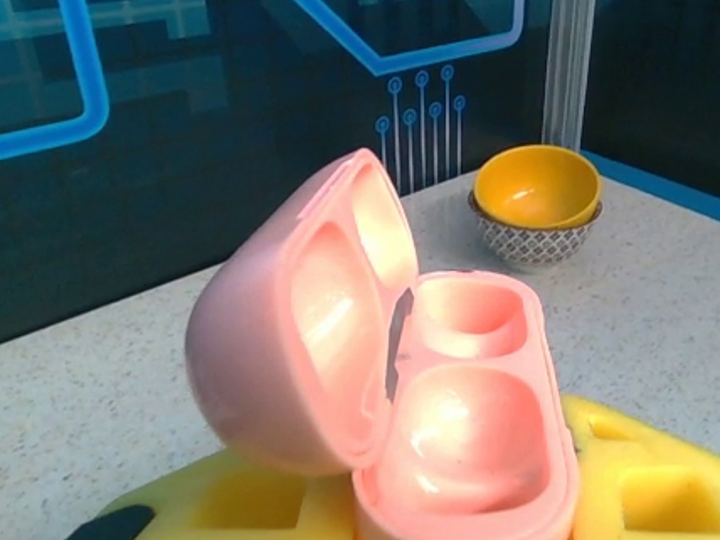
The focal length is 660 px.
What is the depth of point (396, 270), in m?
0.094
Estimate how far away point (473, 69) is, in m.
0.756
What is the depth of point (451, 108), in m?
0.753
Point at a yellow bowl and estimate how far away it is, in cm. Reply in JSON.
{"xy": [537, 184], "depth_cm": 62.1}
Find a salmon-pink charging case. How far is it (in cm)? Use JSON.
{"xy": [338, 360], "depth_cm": 6.3}
